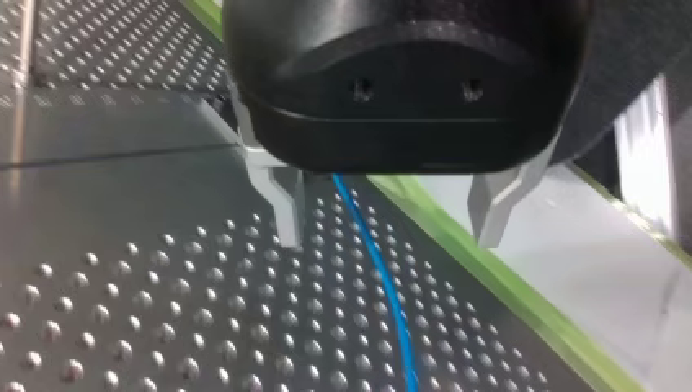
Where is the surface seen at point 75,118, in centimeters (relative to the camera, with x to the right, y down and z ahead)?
(-16.8, -5.7, 30.3)

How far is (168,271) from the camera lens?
0.812ft

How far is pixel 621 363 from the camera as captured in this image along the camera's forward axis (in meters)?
0.38

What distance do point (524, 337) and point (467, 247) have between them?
0.09 m

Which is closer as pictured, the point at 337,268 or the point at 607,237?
the point at 337,268

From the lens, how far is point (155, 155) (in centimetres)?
31.1

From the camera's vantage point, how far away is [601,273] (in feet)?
1.62

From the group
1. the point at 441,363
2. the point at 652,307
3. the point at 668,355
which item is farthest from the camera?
the point at 652,307

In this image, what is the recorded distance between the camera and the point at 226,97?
0.40 m

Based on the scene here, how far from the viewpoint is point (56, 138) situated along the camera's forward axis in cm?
28.3

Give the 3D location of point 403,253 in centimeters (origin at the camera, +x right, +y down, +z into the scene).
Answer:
(3.8, 3.0, 35.5)

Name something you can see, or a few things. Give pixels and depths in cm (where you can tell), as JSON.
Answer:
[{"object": "perforated bench", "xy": [123, 311], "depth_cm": 22.0}, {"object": "blue cable", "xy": [385, 288]}, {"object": "green tape strip", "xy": [498, 286], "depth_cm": 38.8}]

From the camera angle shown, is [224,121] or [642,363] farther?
[642,363]

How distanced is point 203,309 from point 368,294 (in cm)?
10.3

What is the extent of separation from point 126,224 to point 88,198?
0.03 meters

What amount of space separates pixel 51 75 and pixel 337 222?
20.9cm

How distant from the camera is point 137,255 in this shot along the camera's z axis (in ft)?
0.81

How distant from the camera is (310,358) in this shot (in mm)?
247
